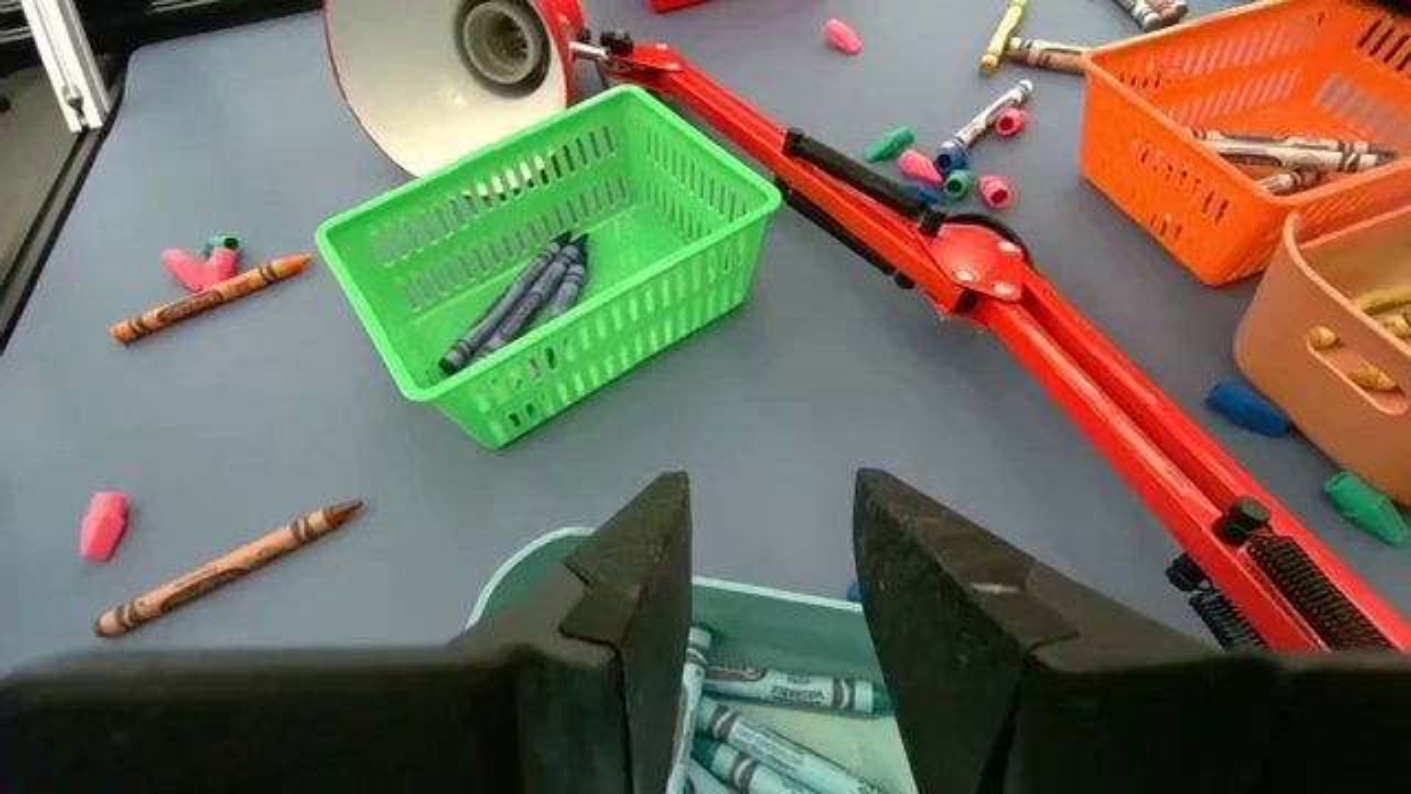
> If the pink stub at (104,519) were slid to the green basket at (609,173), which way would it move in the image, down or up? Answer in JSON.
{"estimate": "up"}
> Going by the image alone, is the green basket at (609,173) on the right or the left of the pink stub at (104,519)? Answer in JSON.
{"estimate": "right"}
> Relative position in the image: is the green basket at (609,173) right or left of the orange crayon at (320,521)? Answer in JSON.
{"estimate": "right"}
